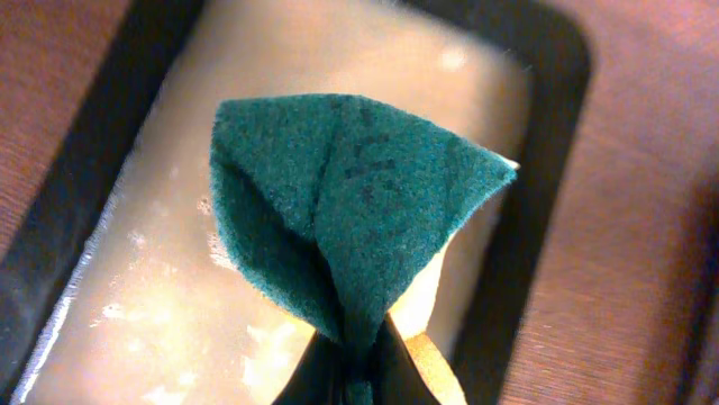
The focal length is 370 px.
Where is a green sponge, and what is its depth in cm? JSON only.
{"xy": [351, 185], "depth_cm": 9.2}
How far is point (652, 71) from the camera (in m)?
0.228
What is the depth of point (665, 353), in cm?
21.0
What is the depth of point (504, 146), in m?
0.198
